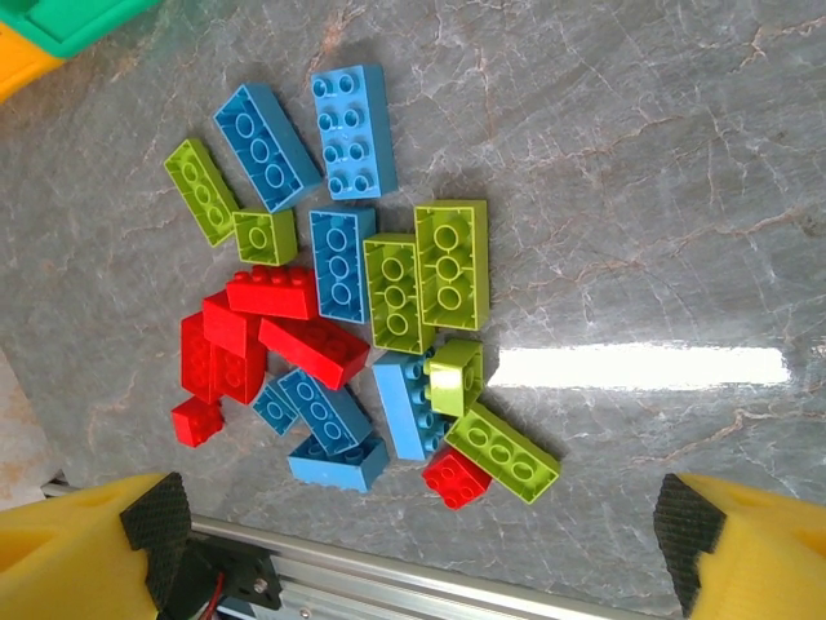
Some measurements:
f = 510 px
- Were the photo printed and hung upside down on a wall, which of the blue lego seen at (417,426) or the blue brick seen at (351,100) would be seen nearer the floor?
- The blue brick.
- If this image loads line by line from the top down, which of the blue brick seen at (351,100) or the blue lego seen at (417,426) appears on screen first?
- The blue brick.
